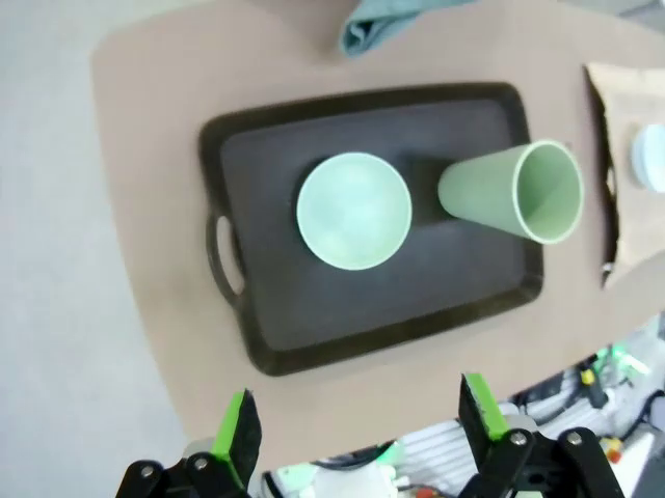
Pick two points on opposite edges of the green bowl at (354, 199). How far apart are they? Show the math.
True span: about 11.6 cm
Opposite edges: (328, 159), (380, 263)
Span in the image = sqrt((380 - 328)^2 + (263 - 159)^2) = 116 px
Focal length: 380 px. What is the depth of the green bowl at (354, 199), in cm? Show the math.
Distance from the camera = focal length * true span / span in the image = 380 * 11.6 / 116 = 38.0 cm
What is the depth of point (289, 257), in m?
0.413
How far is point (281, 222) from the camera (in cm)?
40.5
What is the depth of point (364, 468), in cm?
59.3
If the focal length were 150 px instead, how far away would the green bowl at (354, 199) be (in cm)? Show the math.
Distance from the camera = focal length * true span / span in the image = 150 * 11.6 / 116 = 15.0 cm
